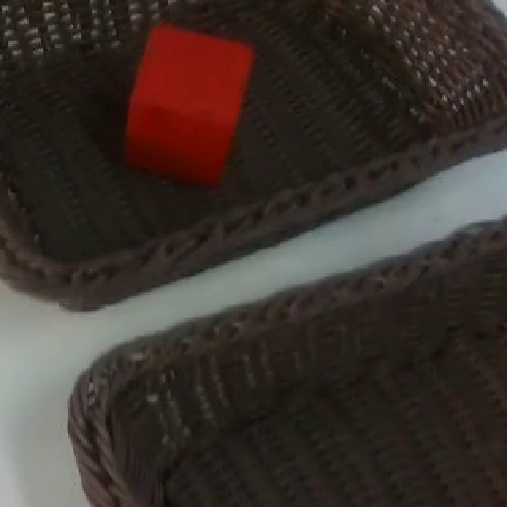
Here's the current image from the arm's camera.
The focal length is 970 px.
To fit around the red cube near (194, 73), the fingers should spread 4.9 cm.
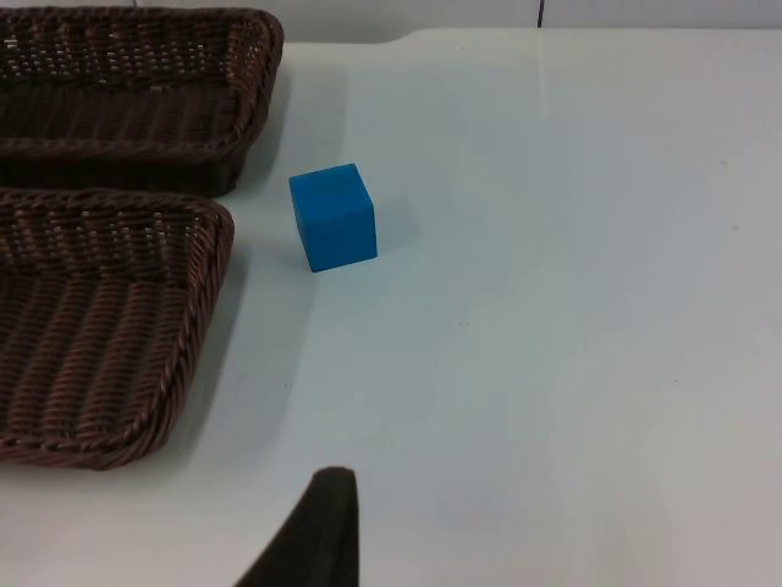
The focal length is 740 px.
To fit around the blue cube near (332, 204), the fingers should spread 5.2 cm.
